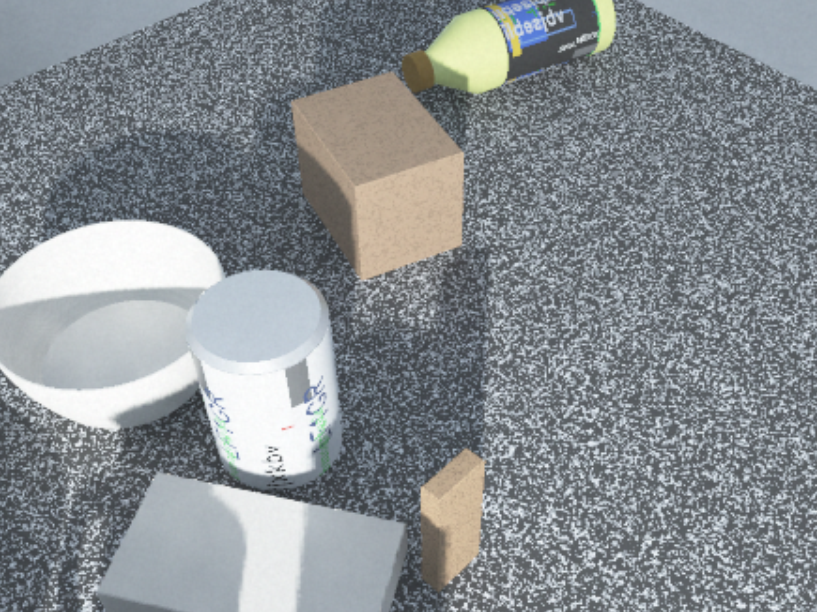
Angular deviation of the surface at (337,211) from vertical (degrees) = 0
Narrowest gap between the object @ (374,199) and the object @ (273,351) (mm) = 107
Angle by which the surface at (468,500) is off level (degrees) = 90
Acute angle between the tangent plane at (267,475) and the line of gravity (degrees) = 0
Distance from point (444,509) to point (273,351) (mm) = 115
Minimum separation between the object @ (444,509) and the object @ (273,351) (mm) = 86
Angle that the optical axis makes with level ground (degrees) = 45
